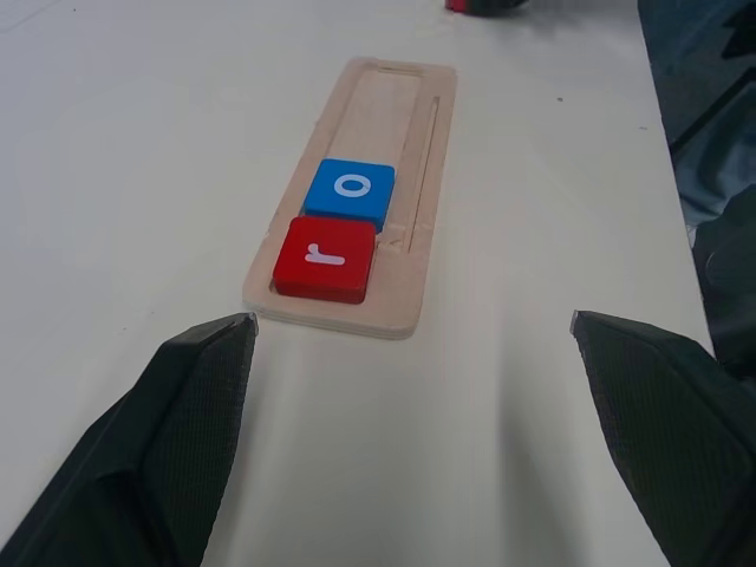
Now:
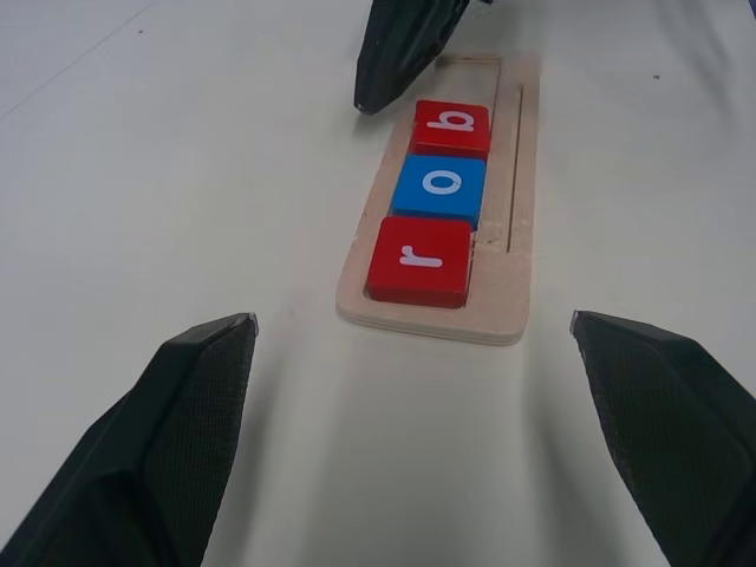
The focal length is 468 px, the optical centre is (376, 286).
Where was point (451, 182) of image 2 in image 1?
[361, 186]
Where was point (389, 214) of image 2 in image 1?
[300, 214]
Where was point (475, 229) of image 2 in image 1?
[380, 231]
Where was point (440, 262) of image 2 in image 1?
[342, 260]
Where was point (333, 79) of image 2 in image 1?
[259, 78]
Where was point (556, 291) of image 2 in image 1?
[452, 290]
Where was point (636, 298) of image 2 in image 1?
[520, 298]
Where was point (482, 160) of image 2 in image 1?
[393, 166]
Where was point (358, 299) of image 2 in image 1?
[263, 293]
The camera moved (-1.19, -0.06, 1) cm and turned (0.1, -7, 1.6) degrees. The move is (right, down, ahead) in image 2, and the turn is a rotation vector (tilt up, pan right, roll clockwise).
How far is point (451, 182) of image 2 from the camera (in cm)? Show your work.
Match in image 1: (361, 186)
Lens distortion: small
Without the rotation = (361, 186) rotated by (-0.1, 7, -1.6) degrees = (415, 186)
Disparity in x = 415 - 451 = -36 px
Pixels from centre = 415 - 376 = 39 px
Depth = (focal length × move right - pixels from centre × move ahead) / disparity = (468 × (-1.19) - 39 × 1) / (-36) = (-556.92 - 39) / (-36) = -595.92 / (-36) = 16.6 cm
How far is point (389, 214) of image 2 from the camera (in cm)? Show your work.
Match in image 1: (300, 214)
Lens distortion: small
Without the rotation = (300, 214) rotated by (-0.1, 7, -1.6) degrees = (356, 217)
Disparity in x = 356 - 389 = -33 px
Pixels from centre = 356 - 376 = -20 px
Depth = (focal length × move right - pixels from centre × move ahead) / disparity = (468 × (-1.19) - (-20) × 1) / (-33) = (-556.92 - (-20)) / (-33) = -536.92 / (-33) = 16.3 cm
